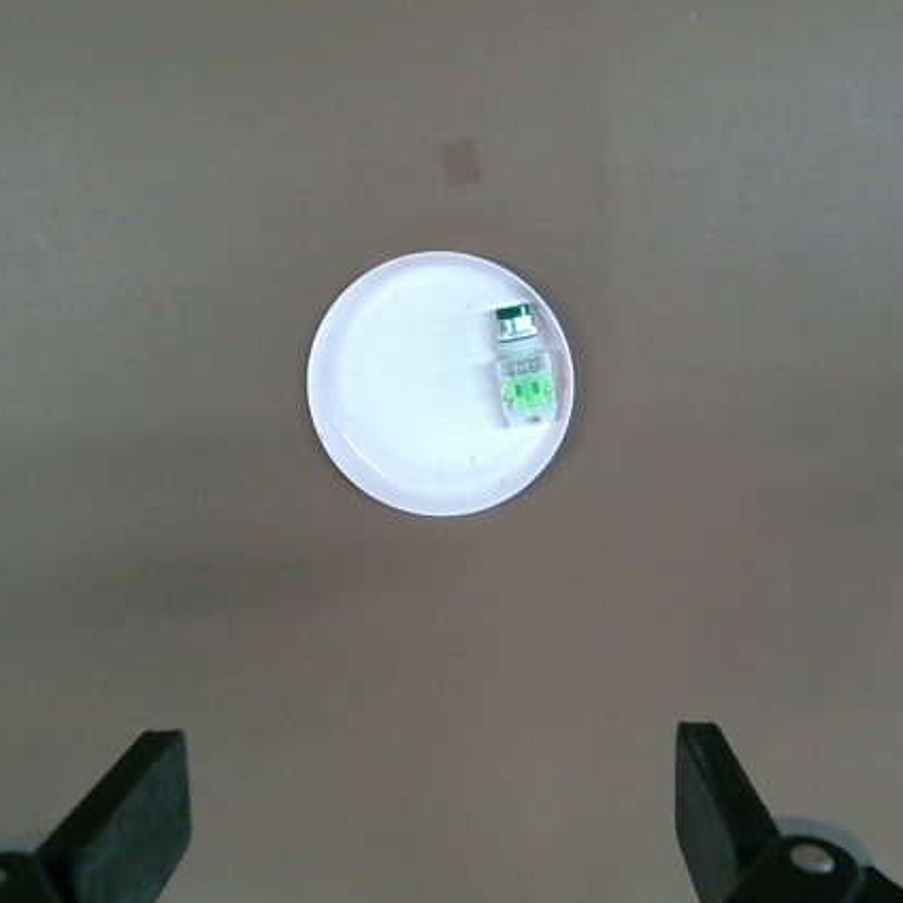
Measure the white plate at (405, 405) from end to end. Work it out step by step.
Actual span: about 18.6 cm
Endpoints: (307, 383), (573, 383)
Apparent span = 573 - 307 = 266 px
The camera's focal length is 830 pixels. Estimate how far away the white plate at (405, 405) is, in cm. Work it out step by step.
Distance from the camera = focal length * actual span / apparent span = 830 * 18.6 / 266 = 58.0 cm
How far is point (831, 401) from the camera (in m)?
0.59
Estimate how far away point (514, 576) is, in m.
0.62
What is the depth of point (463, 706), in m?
0.64
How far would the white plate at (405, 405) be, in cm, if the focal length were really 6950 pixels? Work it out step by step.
Distance from the camera = focal length * actual span / apparent span = 6950 * 18.6 / 266 = 486.0 cm
